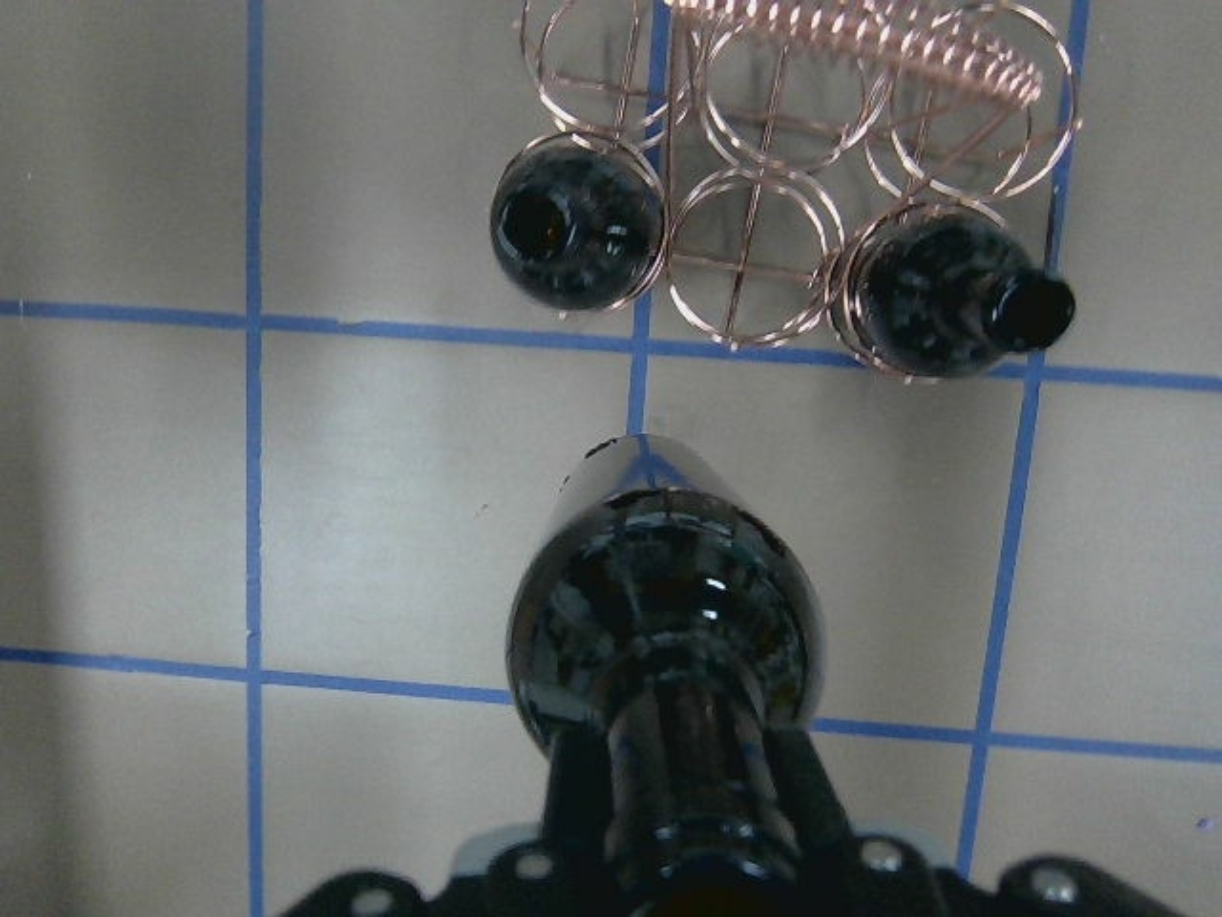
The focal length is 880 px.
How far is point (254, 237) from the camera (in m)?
0.547
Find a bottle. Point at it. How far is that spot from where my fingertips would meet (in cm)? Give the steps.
Where the fingertips would meet: pixel (682, 784), depth ≈ 16.0 cm
Bottle: pixel (948, 297), depth ≈ 35.0 cm
Ahead = object depth - fingertip depth = 35.0 - 16.0 = 19.0 cm
Right of the fingertips ≈ 11.8 cm
Down from the fingertips ≈ -12.2 cm
Distance = √(ahead² + right² + down²) = √(19.0² + 11.8² + (-12.2)²) = 25.5 cm
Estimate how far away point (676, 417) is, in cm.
54.8
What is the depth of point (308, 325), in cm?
55.4
